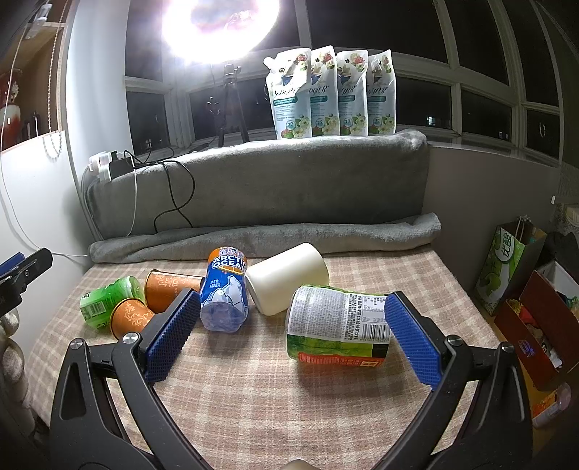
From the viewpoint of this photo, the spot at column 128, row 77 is 54.9 centimetres away.
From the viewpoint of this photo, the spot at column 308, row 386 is 18.8 centimetres away.
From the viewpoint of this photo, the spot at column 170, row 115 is 95.5 centimetres away.
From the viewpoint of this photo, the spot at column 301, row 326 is 18.3 centimetres away.
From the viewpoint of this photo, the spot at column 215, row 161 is 38.4 centimetres away.
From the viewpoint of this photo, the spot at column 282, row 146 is 37.5 centimetres away.
